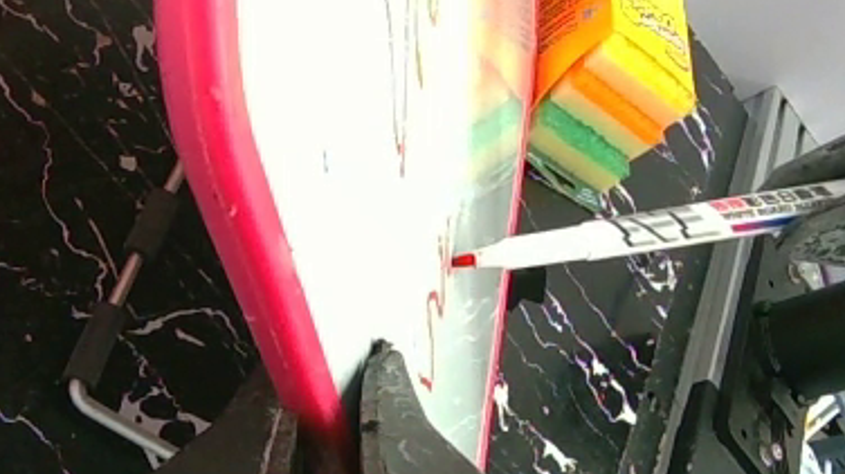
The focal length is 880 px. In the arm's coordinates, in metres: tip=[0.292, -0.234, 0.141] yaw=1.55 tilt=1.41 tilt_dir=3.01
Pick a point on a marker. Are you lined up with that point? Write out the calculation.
Marker: pixel (760, 212)
Where the gripper would land if lowered straight down: (324, 373)
Gap right in the image ≈ 0.116 m
Gap up in the image ≈ 0.064 m
Image right, in the arm's axes = (cos(yaw), sin(yaw)) = (cos(1.55), sin(1.55)) = (0.021, 1.000)
Image up, in the arm's axes = (-sin(yaw), cos(yaw)) = (-1.000, 0.021)
Move = gap right * image right + gap up * image up = 0.116 * (0.021, 1.000) + 0.064 * (-1.000, 0.021) = (-0.062, 0.117) m
Target = tip + move = (0.292, -0.234) + (-0.062, 0.117) = (0.230, -0.117) m
Length of the move = sqrt((-0.062)^2 + 0.117^2) = 0.132 m
Lined up (within 0.02 m)? 0.132 >= 0.02, so no
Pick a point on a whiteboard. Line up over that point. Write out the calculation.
Whiteboard: pixel (349, 84)
Where the gripper would land if lowered straight down: (324, 373)
Gap right in the image ≈ -0.024 m, ignoring height (the point only appears right of the landing spot because of the viewpoint)
Gap up in the image ≈ 0.028 m
Image right, in the arm's axes = (cos(yaw), sin(yaw)) = (cos(1.55), sin(1.55)) = (0.021, 1.000)
Image up, in the arm's axes = (-sin(yaw), cos(yaw)) = (-1.000, 0.021)
Move = gap right * image right + gap up * image up = -0.024 * (0.021, 1.000) + 0.028 * (-1.000, 0.021) = (-0.029, -0.023) m
Target = tip + move = (0.292, -0.234) + (-0.029, -0.023) = (0.263, -0.257) m
Length of the move = sqrt((-0.029)^2 + (-0.023)^2) = 0.037 m
Already lined up (within 0.02 m)? 0.037 >= 0.02, so no
